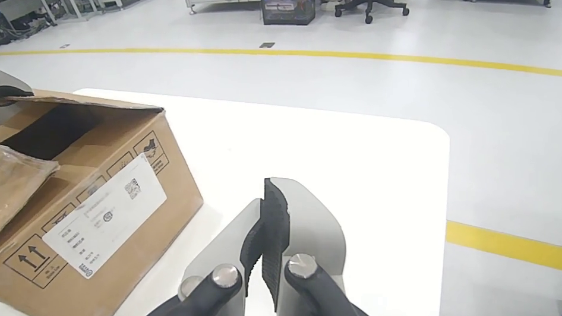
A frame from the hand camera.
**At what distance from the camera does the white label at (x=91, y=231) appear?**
Roughly 29.5 cm from the viewpoint.

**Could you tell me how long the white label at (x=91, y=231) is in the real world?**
12.9 cm end to end.

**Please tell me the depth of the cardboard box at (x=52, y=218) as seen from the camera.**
The depth is 25.6 cm.

